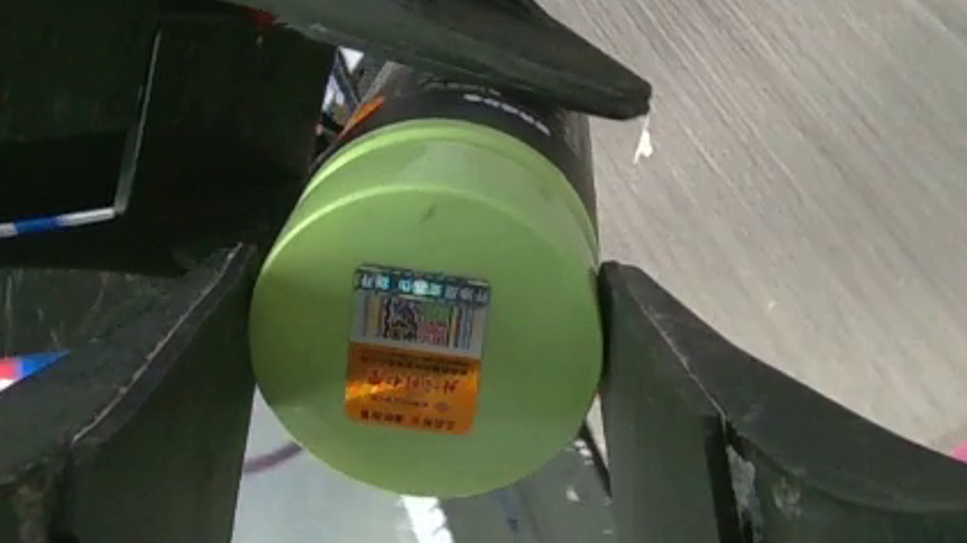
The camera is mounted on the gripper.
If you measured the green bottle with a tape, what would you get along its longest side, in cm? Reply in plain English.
6.3cm.
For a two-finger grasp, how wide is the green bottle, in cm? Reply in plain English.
4.5cm wide.
